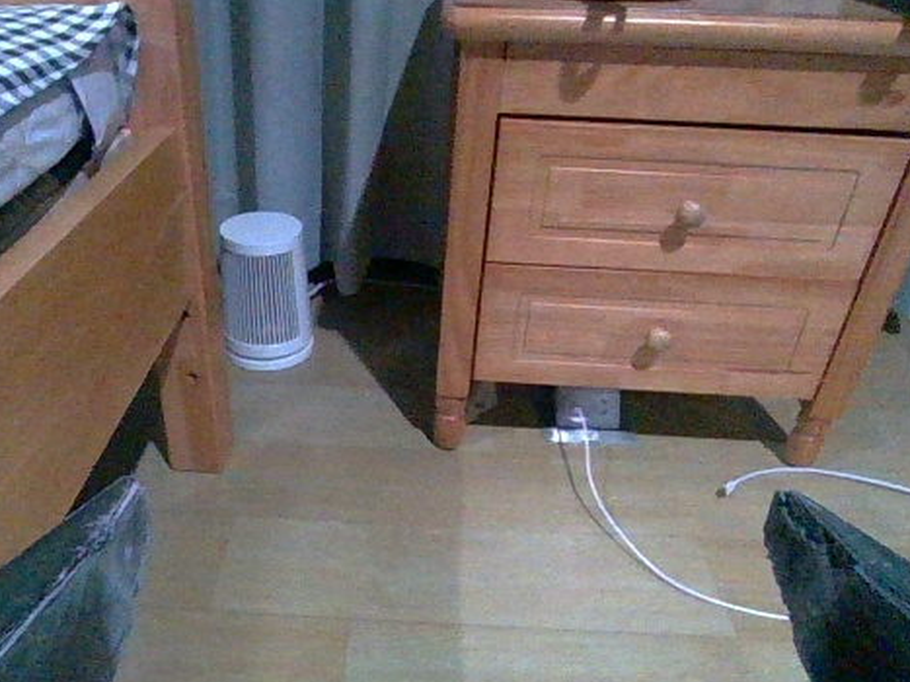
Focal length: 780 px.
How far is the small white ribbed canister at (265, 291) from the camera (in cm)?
109.8
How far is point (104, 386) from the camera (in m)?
0.530
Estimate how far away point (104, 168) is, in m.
0.573
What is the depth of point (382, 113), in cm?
109.9
